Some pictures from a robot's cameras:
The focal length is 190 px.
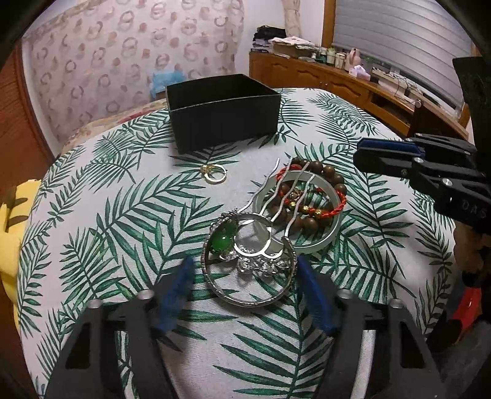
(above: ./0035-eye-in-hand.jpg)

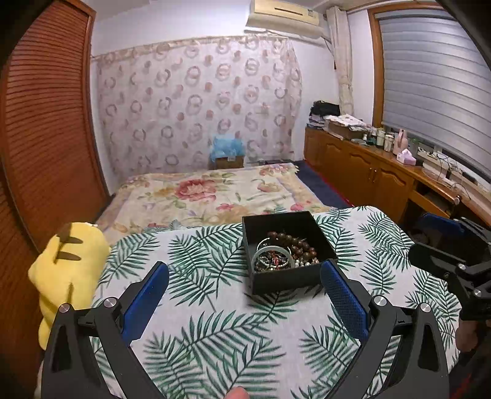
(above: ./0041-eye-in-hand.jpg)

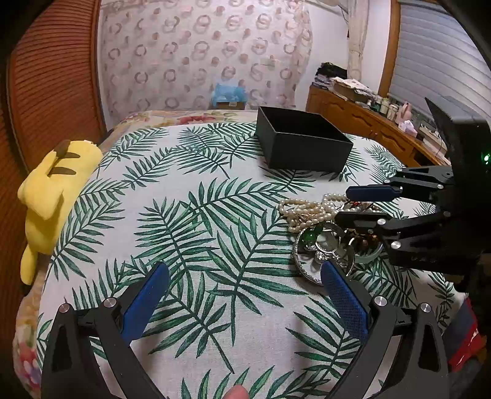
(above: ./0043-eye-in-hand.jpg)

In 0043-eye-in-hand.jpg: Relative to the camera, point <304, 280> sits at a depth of 150 mm.
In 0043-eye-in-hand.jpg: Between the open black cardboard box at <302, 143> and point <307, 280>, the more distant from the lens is the open black cardboard box at <302, 143>.
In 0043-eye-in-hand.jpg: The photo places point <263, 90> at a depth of 1836 mm.
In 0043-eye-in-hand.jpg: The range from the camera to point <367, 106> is 1298 mm.
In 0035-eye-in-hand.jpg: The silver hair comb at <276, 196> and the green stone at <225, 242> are 57 mm apart.
